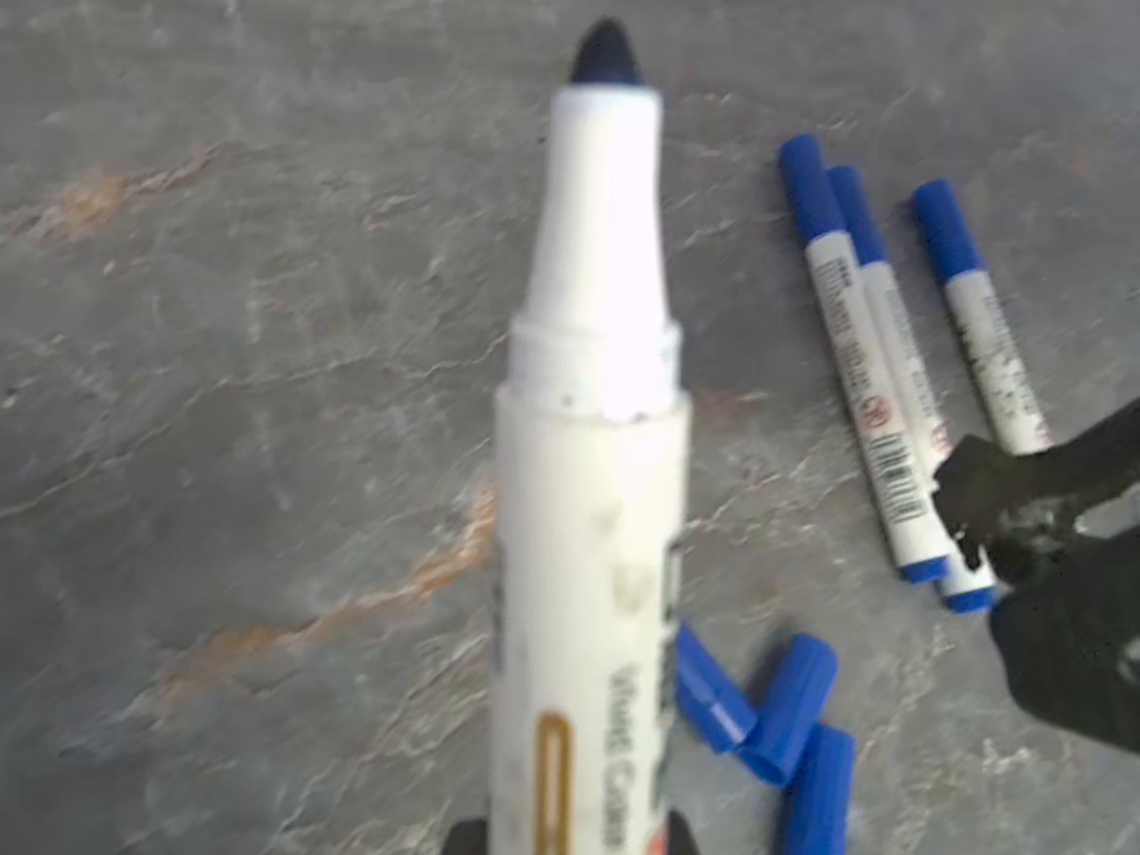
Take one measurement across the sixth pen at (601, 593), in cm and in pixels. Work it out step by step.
Actual span ~ 1.3 cm
Opposite edges: (496, 591), (675, 595)
Span in the image = sqrt((675 - 496)**2 + (595 - 591)**2) = 179 px
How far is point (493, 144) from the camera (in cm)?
25.1
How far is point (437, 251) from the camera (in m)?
0.232
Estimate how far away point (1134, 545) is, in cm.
10.6
